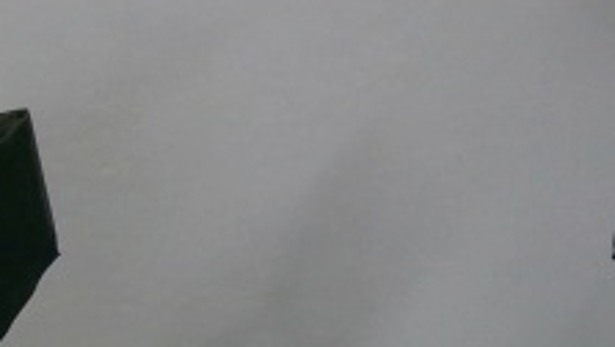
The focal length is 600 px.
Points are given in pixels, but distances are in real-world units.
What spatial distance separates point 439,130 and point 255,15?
0.254ft

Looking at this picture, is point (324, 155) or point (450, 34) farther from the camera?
point (450, 34)

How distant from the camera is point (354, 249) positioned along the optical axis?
176mm

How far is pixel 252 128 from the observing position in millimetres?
193

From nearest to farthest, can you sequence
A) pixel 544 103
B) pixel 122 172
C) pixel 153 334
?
pixel 153 334 → pixel 122 172 → pixel 544 103

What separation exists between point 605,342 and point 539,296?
2.2 centimetres

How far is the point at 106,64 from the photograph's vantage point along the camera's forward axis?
0.657 feet

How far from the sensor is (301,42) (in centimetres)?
21.2

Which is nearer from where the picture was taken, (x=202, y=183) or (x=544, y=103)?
(x=202, y=183)

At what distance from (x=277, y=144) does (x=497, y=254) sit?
76 millimetres

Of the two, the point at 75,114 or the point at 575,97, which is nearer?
the point at 75,114

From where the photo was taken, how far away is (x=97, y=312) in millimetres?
161

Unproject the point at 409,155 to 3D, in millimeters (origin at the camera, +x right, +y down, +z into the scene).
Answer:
(33, -6, 194)

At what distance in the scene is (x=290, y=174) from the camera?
7.33 inches

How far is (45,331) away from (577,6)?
217 millimetres

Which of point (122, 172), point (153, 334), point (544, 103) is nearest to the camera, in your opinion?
point (153, 334)

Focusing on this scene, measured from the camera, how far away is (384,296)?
17.1 centimetres

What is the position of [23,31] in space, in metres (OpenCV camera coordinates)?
(-0.097, -0.048, 0.204)

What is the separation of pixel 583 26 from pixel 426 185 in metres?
0.097

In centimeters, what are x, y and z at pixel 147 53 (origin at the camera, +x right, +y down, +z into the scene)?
(-5.4, -4.1, 20.4)

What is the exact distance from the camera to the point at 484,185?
191mm

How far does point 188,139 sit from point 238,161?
0.018m

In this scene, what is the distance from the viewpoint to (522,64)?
0.216 meters
